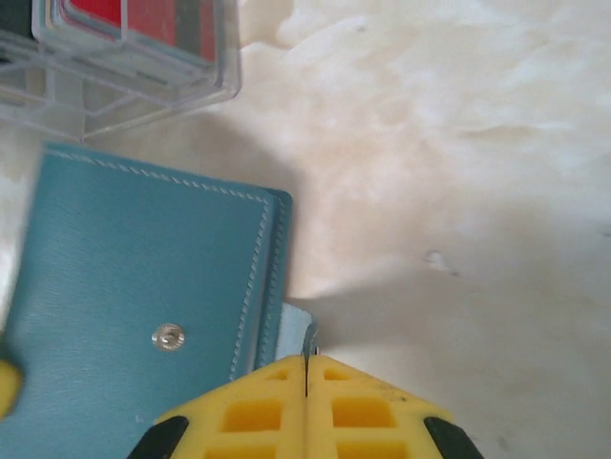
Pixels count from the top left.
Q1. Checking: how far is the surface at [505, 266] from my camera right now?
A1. That's 118mm.

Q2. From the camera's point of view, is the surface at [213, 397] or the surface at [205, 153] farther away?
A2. The surface at [205, 153] is the farther one.

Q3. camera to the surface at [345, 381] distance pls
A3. About 77mm from the camera.

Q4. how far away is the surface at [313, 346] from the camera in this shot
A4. The surface at [313, 346] sits about 135mm away.

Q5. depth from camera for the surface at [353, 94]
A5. Its depth is about 144mm.

